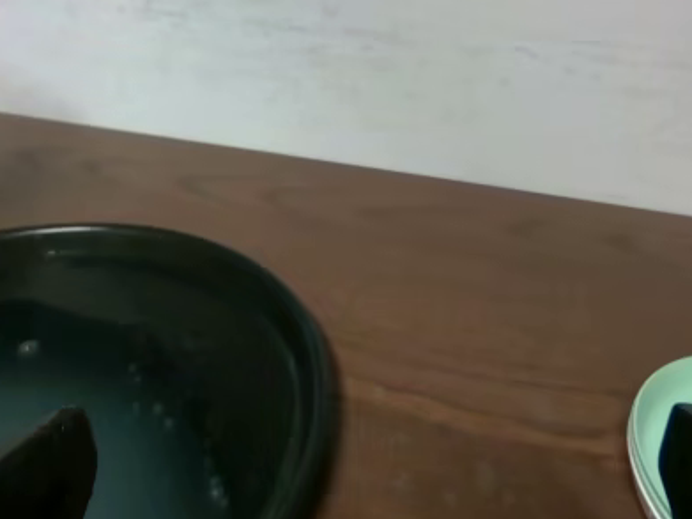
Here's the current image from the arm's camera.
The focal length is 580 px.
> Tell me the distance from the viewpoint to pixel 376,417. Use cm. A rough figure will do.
~32 cm.
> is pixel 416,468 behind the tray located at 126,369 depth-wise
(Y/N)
N.
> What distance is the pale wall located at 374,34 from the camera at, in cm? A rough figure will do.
~55 cm.
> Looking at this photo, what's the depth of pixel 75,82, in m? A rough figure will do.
~0.68 m.
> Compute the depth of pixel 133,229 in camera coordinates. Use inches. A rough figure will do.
~18 in.
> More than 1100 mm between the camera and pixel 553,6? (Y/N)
N.
